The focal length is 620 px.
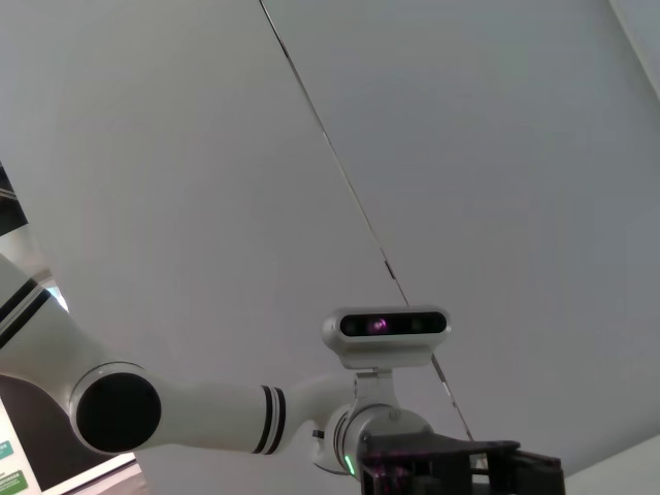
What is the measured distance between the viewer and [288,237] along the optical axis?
762 mm

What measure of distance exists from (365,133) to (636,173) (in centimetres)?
32.7

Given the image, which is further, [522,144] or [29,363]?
[522,144]

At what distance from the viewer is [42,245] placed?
0.77 m

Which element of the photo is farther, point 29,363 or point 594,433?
point 594,433

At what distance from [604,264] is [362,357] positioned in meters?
0.41

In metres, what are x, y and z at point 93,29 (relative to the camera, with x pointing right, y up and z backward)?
(-0.296, 0.267, -0.766)

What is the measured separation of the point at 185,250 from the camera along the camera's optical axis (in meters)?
0.77

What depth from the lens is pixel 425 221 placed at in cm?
75.8

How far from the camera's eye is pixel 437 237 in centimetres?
75.8

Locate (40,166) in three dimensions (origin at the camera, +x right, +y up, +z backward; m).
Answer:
(-0.362, 0.101, -0.770)

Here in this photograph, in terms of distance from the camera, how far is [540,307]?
0.76m

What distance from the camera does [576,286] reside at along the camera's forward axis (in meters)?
0.76

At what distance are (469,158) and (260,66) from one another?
27.6 cm

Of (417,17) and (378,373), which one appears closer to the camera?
(378,373)

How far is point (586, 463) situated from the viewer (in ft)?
2.51

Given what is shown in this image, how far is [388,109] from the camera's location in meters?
0.76

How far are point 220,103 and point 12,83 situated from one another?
25.7cm

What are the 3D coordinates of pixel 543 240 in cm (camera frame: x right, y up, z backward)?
(24.9, 1.0, -75.6)

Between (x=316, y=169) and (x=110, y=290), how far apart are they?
0.29 m

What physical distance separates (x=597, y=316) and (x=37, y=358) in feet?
2.01
